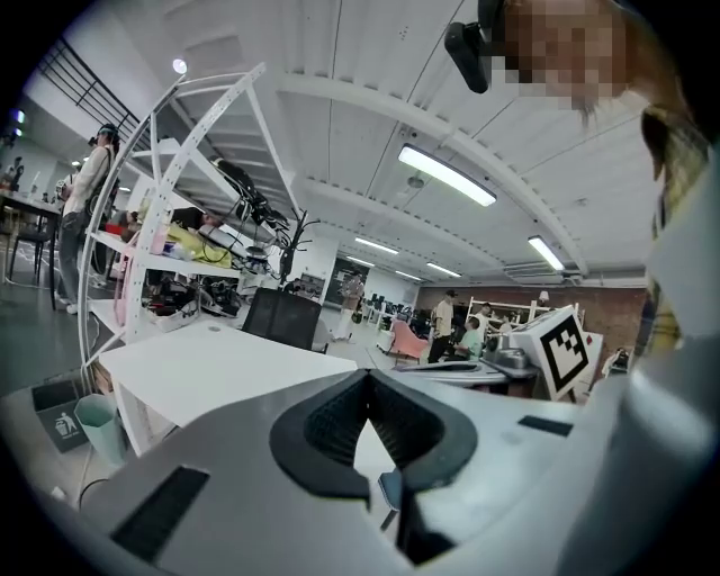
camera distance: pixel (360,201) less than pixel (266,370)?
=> No.
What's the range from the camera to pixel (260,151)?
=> 87.9 centimetres.
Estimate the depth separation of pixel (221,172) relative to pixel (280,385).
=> 23.6 centimetres.
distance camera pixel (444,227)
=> 314.2 centimetres.
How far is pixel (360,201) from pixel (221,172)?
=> 252.3 centimetres.
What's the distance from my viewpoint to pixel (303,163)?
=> 237.4 centimetres.
